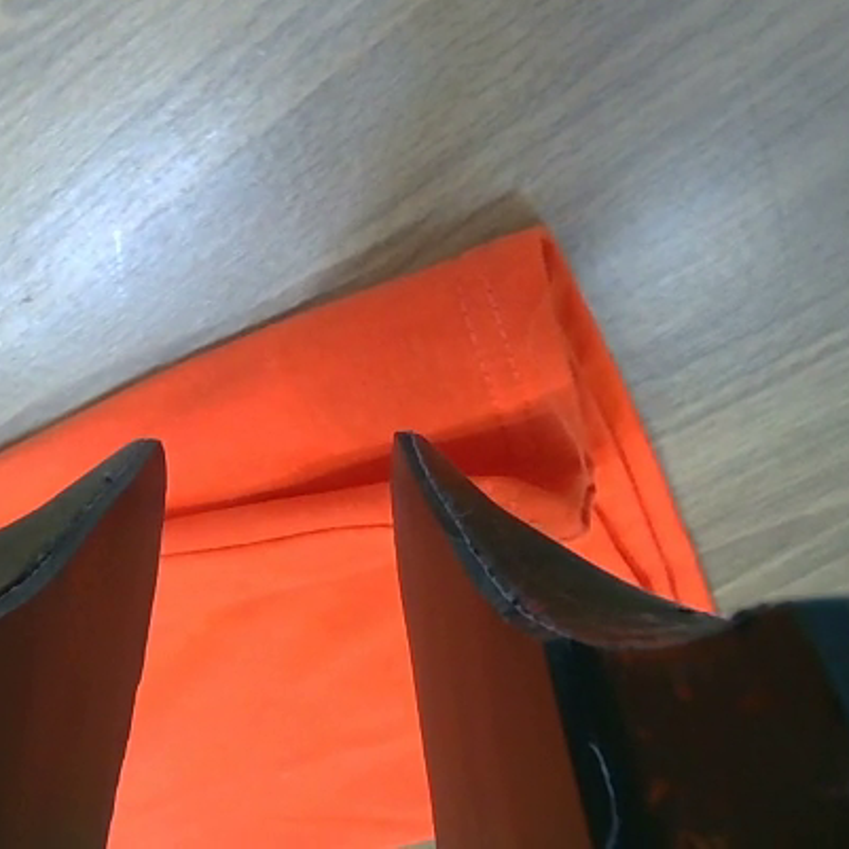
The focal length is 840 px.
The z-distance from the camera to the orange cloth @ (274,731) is 10.2 inches.
